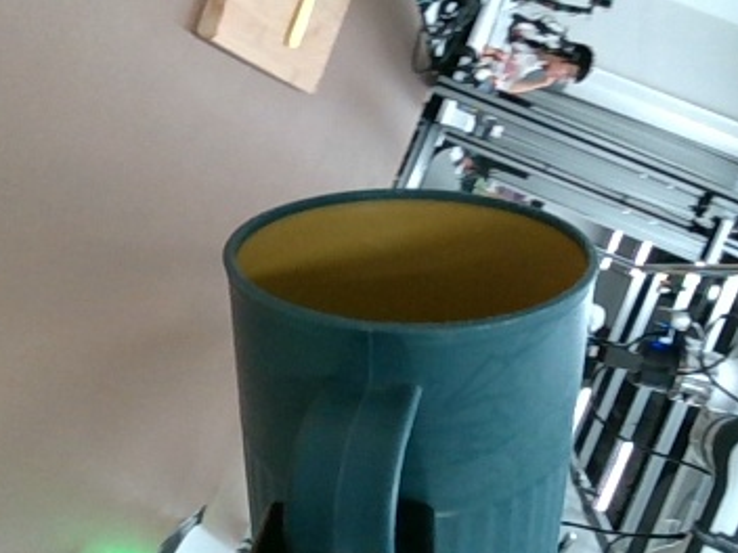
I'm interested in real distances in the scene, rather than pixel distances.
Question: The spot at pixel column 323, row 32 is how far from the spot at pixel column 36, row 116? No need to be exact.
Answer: Best guess: 46 centimeters.

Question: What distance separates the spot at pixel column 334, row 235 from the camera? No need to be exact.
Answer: Close to 20 centimeters.

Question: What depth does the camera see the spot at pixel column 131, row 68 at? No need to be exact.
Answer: It's about 56 centimeters away.

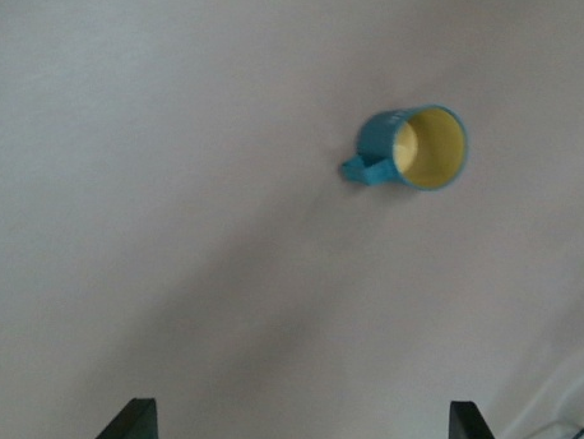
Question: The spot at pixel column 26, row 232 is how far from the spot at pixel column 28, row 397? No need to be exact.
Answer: Best guess: 16 centimeters.

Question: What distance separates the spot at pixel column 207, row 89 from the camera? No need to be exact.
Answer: Close to 49 centimeters.

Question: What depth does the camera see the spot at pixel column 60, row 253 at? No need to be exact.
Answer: It's about 47 centimeters away.

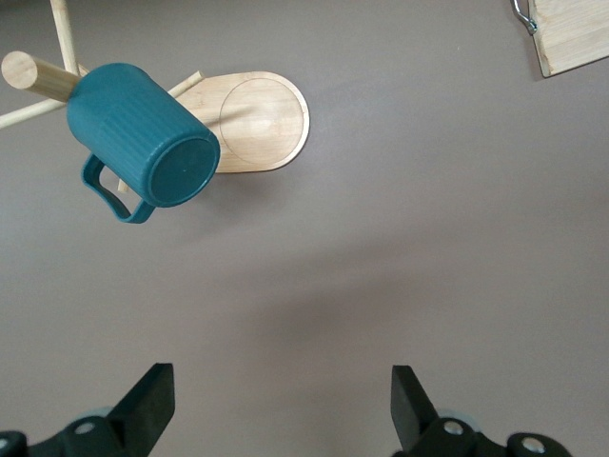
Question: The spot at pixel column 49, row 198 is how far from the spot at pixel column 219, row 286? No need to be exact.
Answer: Best guess: 29 centimeters.

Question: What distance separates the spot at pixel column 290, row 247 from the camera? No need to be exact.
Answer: Close to 55 centimeters.

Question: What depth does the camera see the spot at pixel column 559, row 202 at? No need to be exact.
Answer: It's about 53 centimeters away.

